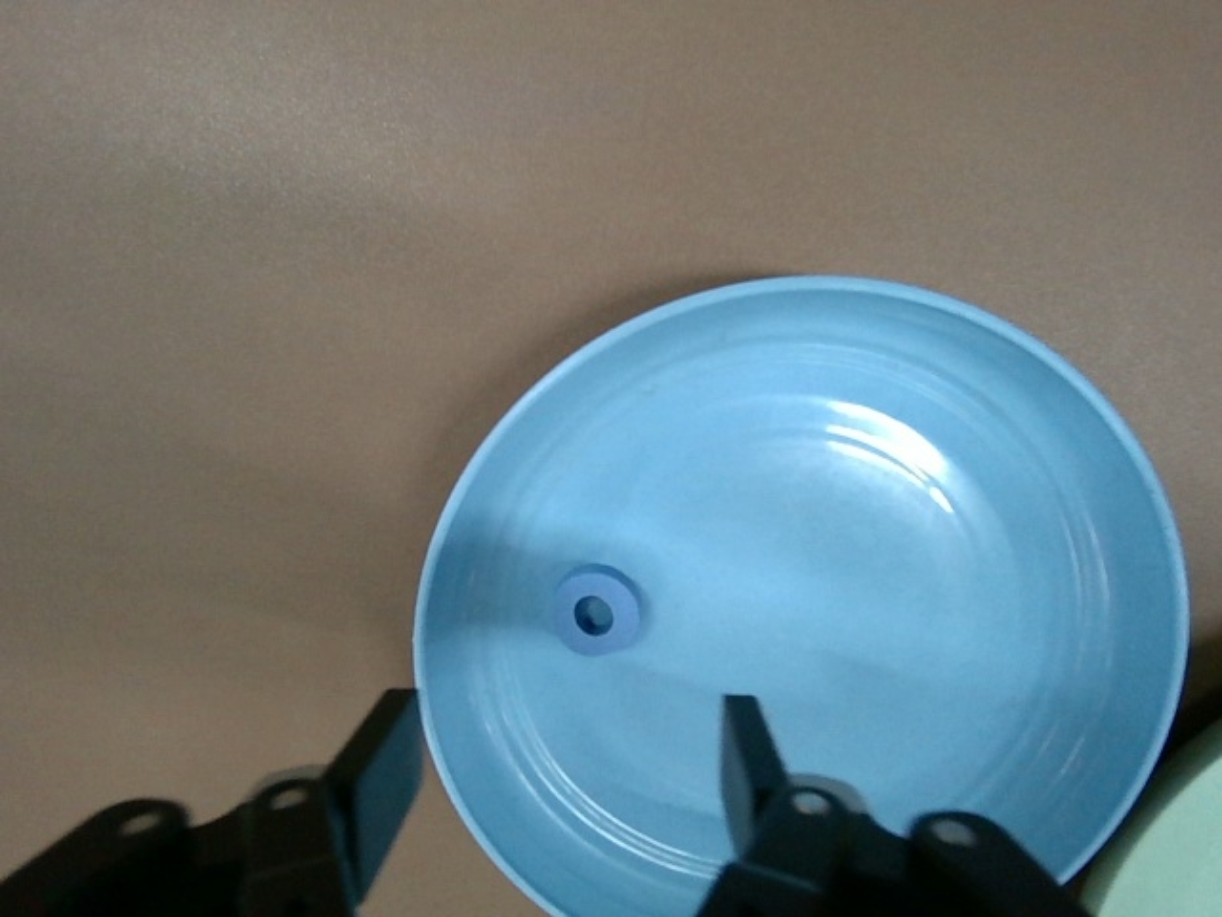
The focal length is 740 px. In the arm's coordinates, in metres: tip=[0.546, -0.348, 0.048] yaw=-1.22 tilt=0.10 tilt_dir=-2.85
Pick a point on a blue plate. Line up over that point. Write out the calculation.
Blue plate: at (919, 556)
Where the gripper would land: (581, 659)
Gap right in the image ≈ 0.094 m
Gap up in the image ≈ 0.027 m
Image right, in the arm's axes = (cos(yaw), sin(yaw)) = (cos(-1.22), sin(-1.22)) = (0.344, -0.939)
Image up, in the arm's axes = (-sin(yaw), cos(yaw)) = (0.939, 0.344)
Move = gap right * image right + gap up * image up = 0.094 * (0.344, -0.939) + 0.027 * (0.939, 0.344) = (0.058, -0.079) m
Goal = tip + move = (0.546, -0.348) + (0.058, -0.079) = (0.604, -0.427) m
Length of the move = sqrt(0.058^2 + (-0.079)^2) = 0.098 m
Lined up before moving (within 0.02 m)? 0.098 >= 0.02, so no
